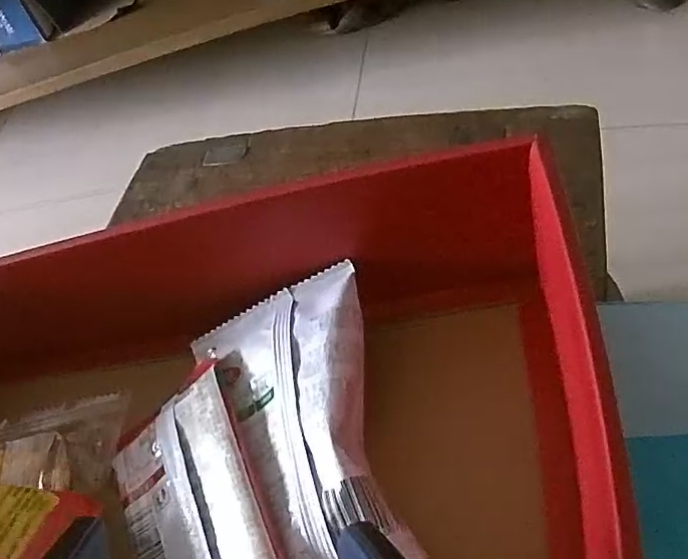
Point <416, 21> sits 84.6 centimetres from the camera.
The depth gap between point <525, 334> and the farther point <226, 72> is 64.0 centimetres.
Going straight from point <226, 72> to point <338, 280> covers 70.1 centimetres.
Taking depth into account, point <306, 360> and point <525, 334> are 7.9 centimetres apart.
